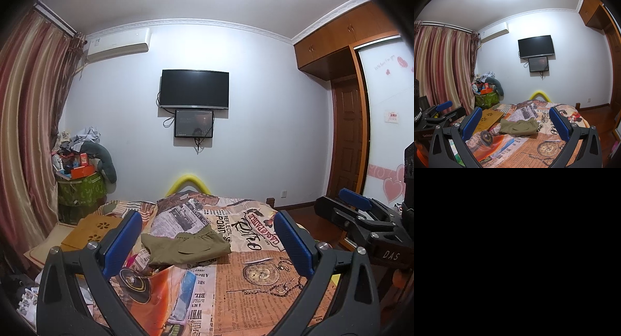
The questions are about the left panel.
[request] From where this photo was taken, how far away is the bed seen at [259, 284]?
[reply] Around 0.38 m
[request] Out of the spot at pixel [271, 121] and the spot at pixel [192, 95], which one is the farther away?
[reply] The spot at pixel [271, 121]
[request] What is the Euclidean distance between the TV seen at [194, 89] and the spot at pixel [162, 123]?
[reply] Around 0.50 m
